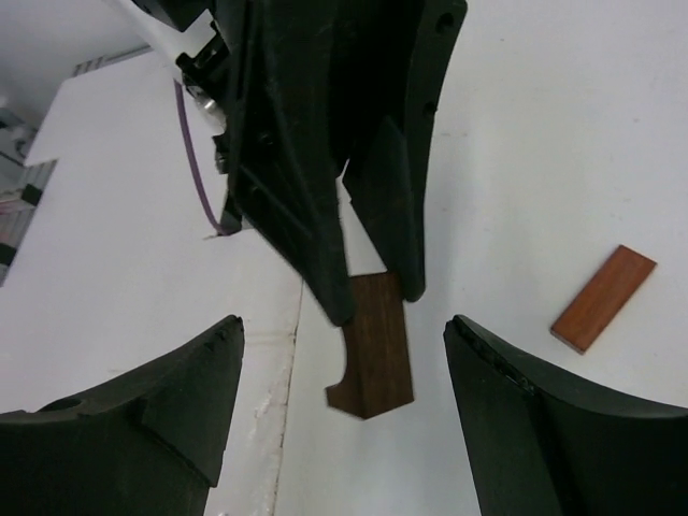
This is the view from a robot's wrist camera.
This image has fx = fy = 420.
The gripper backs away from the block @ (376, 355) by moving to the left.
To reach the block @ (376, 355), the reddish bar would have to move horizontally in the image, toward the left.
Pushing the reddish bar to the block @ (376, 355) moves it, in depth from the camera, closer
